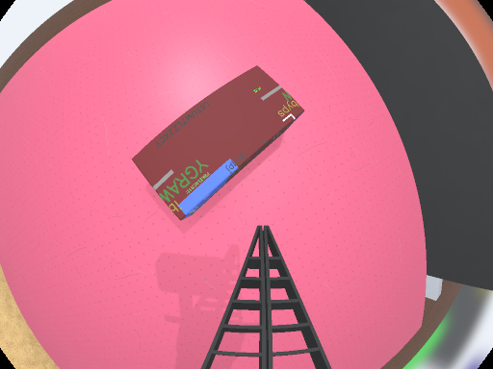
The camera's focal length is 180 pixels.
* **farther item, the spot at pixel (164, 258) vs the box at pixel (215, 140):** The spot at pixel (164, 258).
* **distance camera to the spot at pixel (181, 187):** 12.7 cm.
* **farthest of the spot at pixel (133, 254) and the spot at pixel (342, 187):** The spot at pixel (342, 187).
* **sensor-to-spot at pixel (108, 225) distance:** 16.3 cm.
